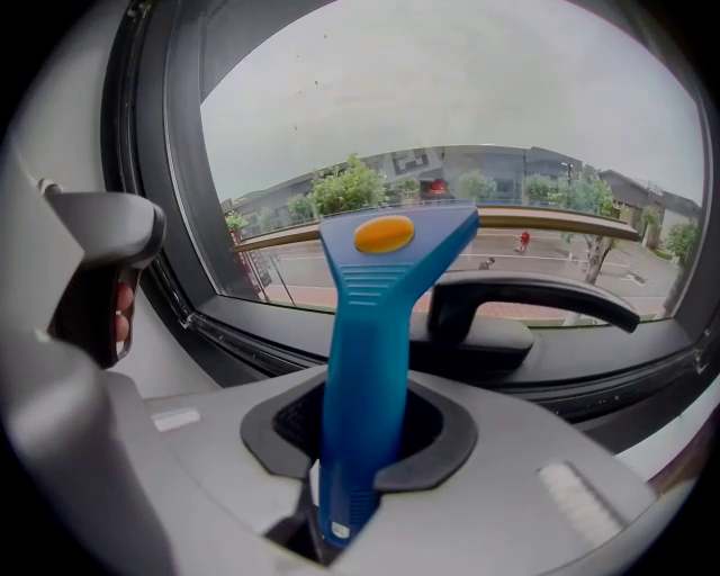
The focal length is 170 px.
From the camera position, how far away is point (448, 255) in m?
0.091

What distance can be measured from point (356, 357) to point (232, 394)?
0.061 m

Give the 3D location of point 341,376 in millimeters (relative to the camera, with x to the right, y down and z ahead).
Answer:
(-11, 45, 76)

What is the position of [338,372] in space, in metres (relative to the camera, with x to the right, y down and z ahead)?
(-0.013, 0.044, 0.078)

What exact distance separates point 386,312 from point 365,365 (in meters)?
0.027

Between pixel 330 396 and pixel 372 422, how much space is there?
0.079 feet

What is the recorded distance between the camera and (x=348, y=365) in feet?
0.255

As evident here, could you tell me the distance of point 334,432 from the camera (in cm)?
6.6

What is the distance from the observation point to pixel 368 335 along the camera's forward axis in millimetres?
80

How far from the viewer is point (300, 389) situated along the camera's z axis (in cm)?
7.3

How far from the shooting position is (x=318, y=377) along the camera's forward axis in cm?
8.6

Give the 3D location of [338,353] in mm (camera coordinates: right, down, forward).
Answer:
(-13, 35, 82)

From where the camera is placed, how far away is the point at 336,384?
0.248ft

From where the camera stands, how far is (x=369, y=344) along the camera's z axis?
79 mm

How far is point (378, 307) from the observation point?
0.267 feet
